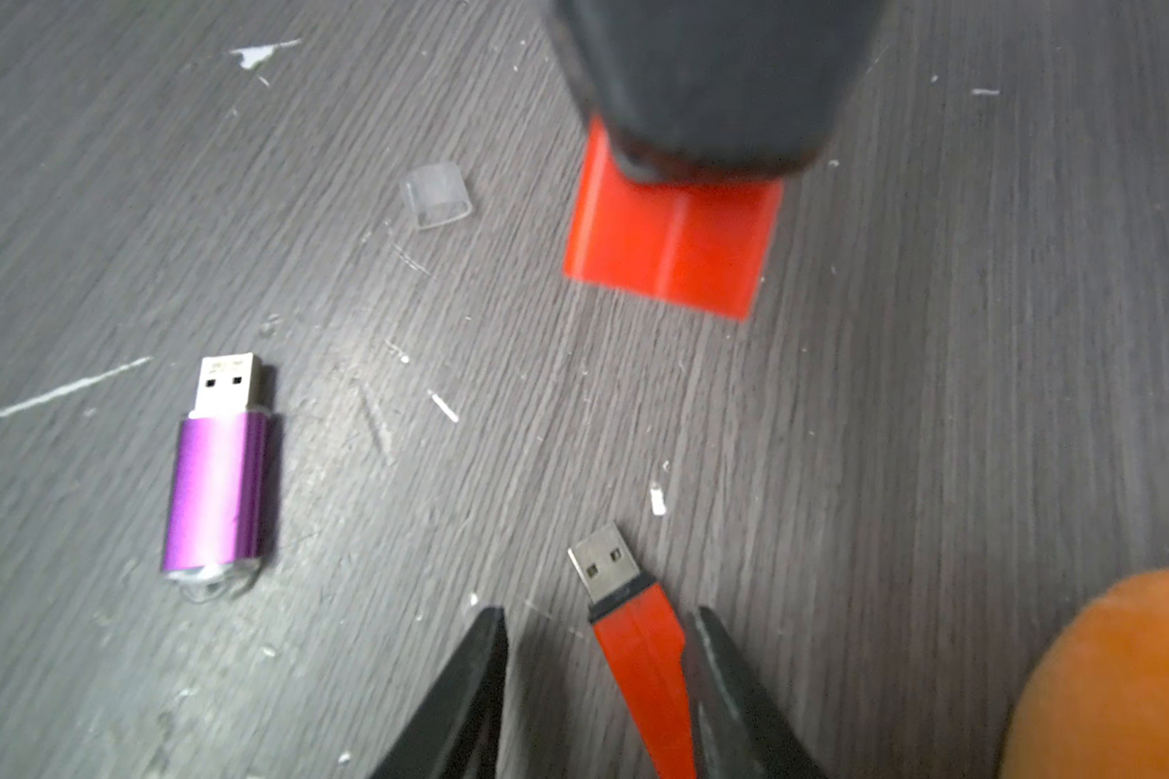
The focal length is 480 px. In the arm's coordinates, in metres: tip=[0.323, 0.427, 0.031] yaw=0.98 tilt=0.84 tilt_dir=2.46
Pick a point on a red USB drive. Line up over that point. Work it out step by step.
Red USB drive: at (642, 649)
Where the gripper would land: (606, 626)
Error right in the picture ≈ 0.007 m
Error up in the picture ≈ -0.004 m
Picture right, in the arm's axes = (cos(yaw), sin(yaw)) = (cos(0.98), sin(0.98)) = (0.557, 0.830)
Picture up, in the arm's axes = (-sin(yaw), cos(yaw)) = (-0.830, 0.557)
Move = error right × picture right + error up × picture up = 0.007 × (0.557, 0.830) + (-0.004) × (-0.830, 0.557) = (0.007, 0.004) m
New position = tip + move = (0.323, 0.427) + (0.007, 0.004) = (0.330, 0.431) m
Length of the move = √(0.007² + 0.004²) = 0.008 m
Already lined up (within 0.02 m)? 0.008 < 0.02, so yes
